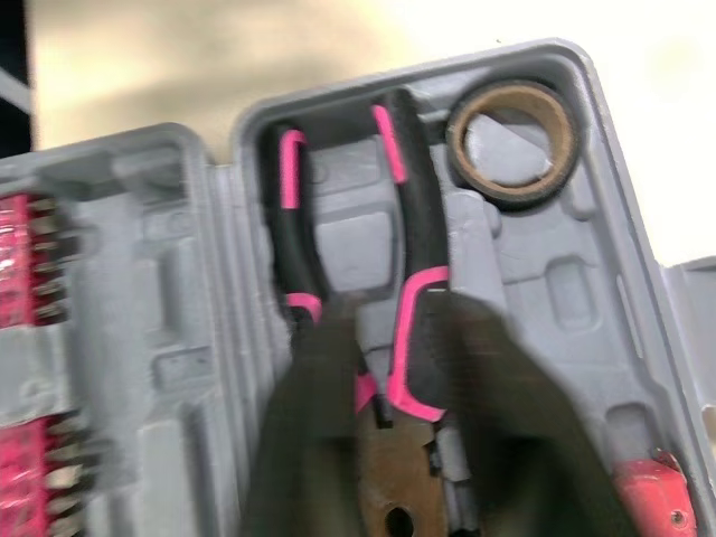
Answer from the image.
In this image, the depth of the spot at pixel 376,293 is roughly 144 mm.
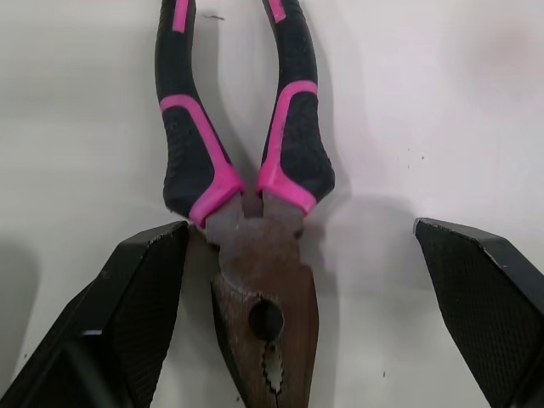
In this image, the depth of the spot at pixel 453,212 is roughly 100 mm.
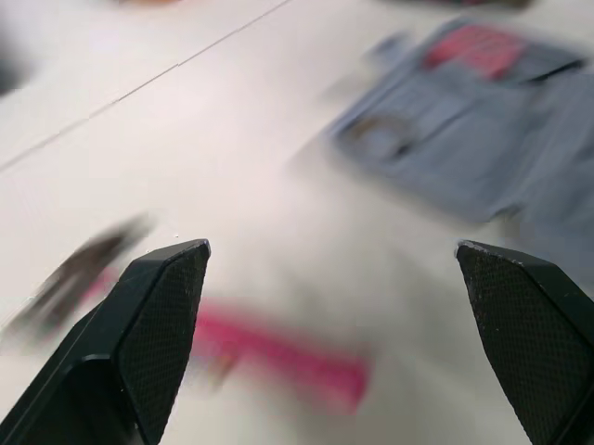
In this image, the depth of the spot at pixel 569,108 is roughly 249 mm.
